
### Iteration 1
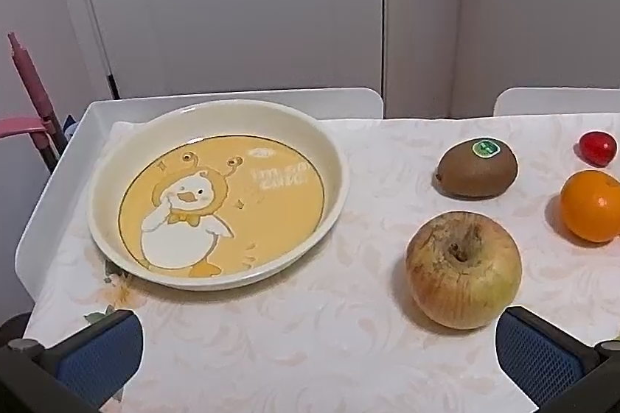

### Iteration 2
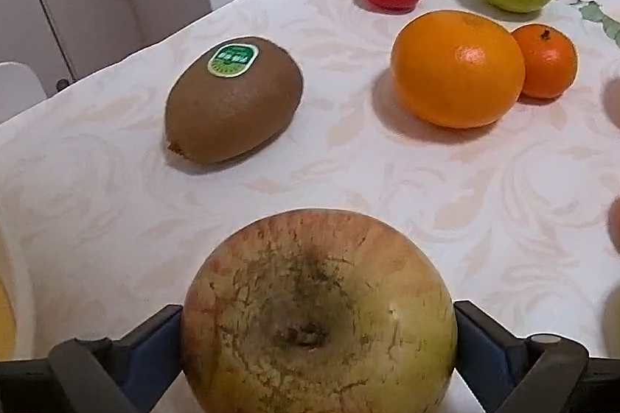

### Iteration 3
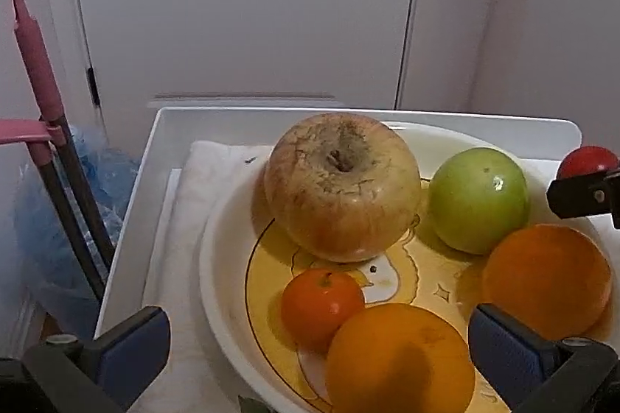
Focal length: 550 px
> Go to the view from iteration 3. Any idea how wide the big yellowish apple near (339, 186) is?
6.8 cm
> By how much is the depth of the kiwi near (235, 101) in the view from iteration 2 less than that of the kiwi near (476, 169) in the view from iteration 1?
18.1 cm
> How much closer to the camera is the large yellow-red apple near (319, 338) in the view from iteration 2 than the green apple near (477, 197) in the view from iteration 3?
13.1 cm
